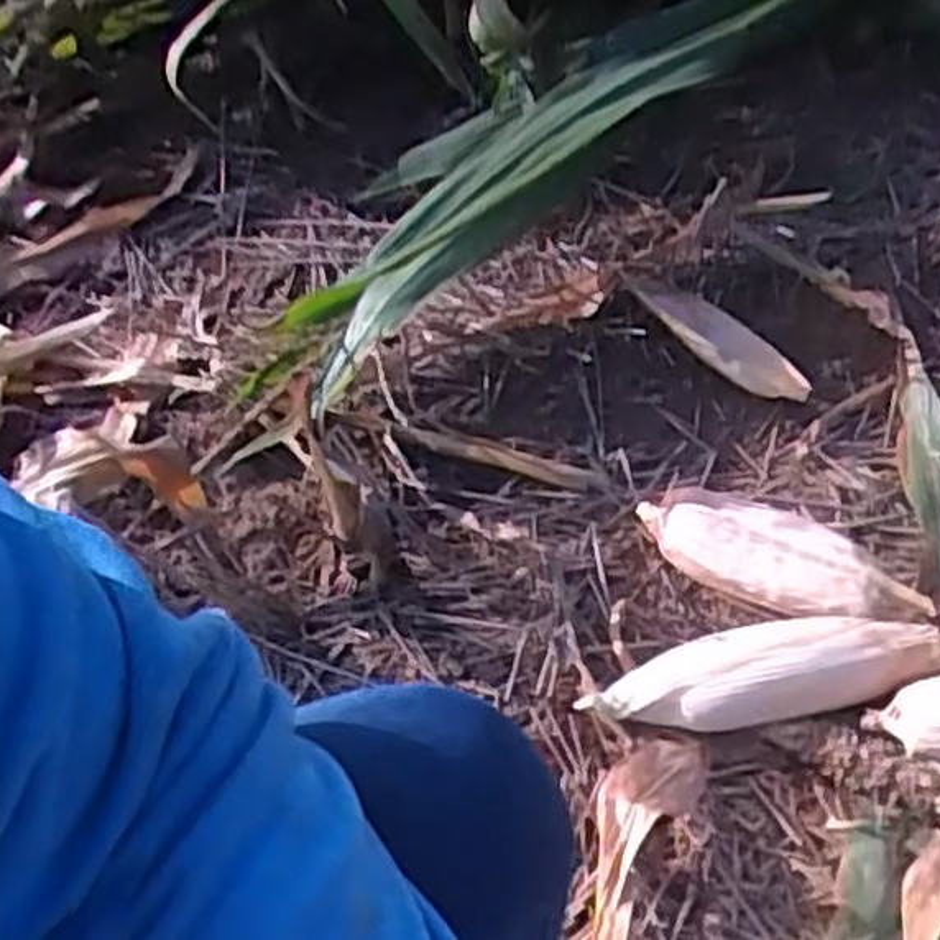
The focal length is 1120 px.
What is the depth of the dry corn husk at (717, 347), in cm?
109.8
